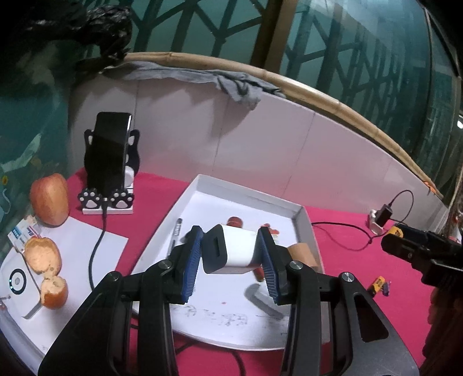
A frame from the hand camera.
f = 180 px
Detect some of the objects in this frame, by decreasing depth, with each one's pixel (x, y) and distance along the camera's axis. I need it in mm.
gray cloth: [246, 89]; 307 mm
silver pen: [176, 232]; 279 mm
cat paw phone stand: [112, 160]; 262 mm
black smartphone: [105, 162]; 256 mm
white tray: [221, 310]; 186 mm

